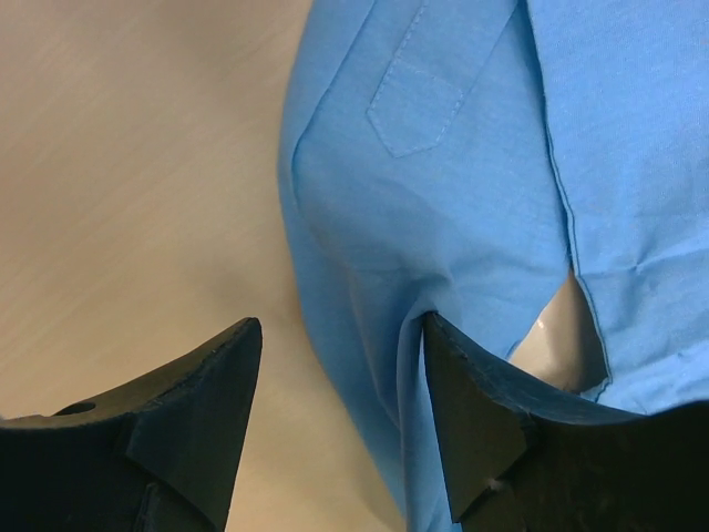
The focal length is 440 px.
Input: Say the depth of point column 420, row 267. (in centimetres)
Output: around 16.7 cm
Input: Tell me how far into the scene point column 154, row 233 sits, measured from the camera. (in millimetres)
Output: around 166 mm
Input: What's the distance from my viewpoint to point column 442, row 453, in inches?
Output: around 4.7 in
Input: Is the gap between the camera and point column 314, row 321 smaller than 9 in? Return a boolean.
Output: true
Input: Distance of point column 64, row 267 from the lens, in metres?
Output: around 0.167 m
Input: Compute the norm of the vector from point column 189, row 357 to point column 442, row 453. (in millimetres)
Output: around 72 mm
